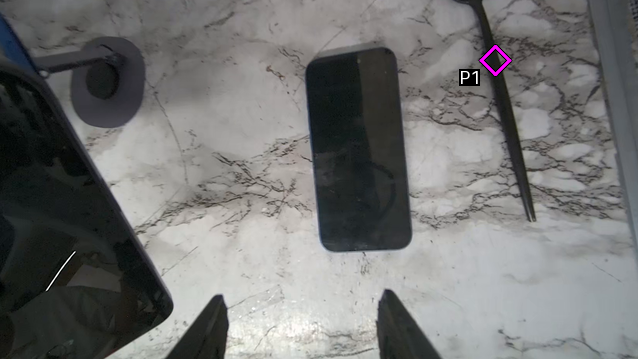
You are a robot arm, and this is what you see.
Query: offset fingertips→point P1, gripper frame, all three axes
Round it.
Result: Right: 15 centimeters, up: 6 centimeters, forward: 14 centimeters
